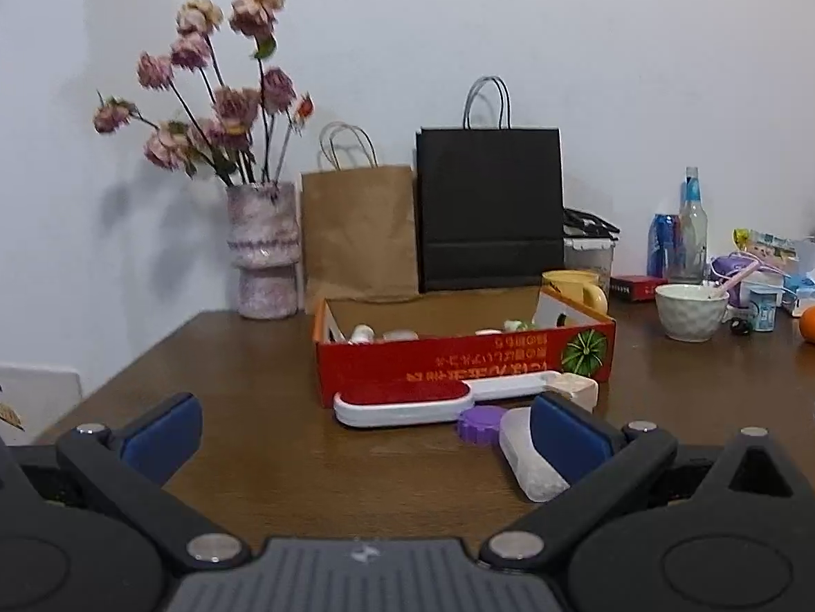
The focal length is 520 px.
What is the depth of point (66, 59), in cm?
95.4
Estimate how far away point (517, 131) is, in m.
0.859
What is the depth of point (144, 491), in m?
0.071
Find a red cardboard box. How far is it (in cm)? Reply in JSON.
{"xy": [448, 349], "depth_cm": 51.5}
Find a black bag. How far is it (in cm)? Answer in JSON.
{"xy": [487, 187], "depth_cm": 87.3}
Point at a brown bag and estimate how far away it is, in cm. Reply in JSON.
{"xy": [356, 212], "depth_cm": 93.5}
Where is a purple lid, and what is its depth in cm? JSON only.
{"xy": [479, 424], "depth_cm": 42.9}
